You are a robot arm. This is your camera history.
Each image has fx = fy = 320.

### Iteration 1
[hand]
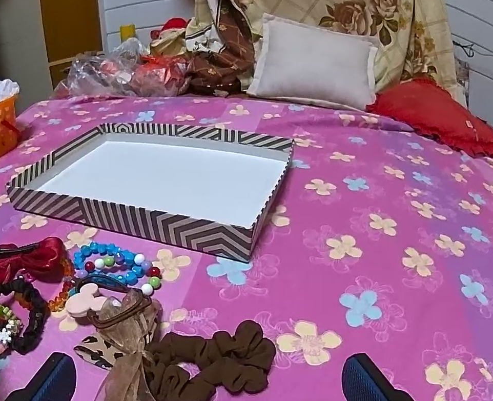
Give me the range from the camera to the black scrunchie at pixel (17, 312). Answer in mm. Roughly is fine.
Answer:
roughly 202 millimetres
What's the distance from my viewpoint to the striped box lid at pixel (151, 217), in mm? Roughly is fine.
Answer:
roughly 274 millimetres
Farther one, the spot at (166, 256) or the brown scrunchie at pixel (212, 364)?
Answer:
the spot at (166, 256)

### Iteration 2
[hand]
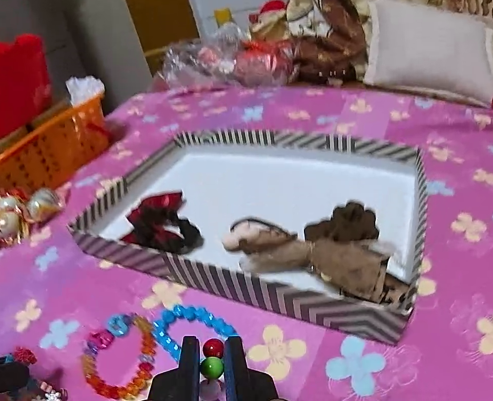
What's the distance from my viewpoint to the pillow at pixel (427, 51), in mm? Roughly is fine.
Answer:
roughly 715 millimetres
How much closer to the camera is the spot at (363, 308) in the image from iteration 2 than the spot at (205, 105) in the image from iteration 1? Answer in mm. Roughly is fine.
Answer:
586 millimetres

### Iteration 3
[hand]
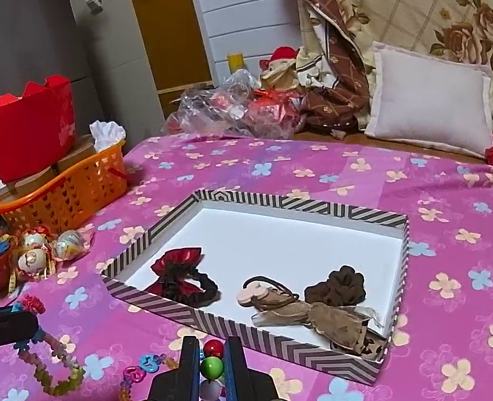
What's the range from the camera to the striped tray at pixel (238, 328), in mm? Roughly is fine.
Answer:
roughly 258 millimetres
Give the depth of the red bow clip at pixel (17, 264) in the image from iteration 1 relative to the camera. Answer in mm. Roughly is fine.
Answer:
roughly 237 millimetres
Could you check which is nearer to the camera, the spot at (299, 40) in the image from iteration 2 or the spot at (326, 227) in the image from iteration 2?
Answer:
the spot at (326, 227) in the image from iteration 2
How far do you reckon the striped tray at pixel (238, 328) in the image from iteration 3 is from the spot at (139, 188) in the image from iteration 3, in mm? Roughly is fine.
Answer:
roughly 496 millimetres
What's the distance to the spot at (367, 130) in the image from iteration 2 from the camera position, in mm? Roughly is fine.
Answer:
roughly 431 millimetres
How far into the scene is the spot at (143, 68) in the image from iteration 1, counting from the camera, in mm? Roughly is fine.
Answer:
roughly 971 millimetres
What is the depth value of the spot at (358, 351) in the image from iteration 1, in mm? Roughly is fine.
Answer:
roughly 198 millimetres
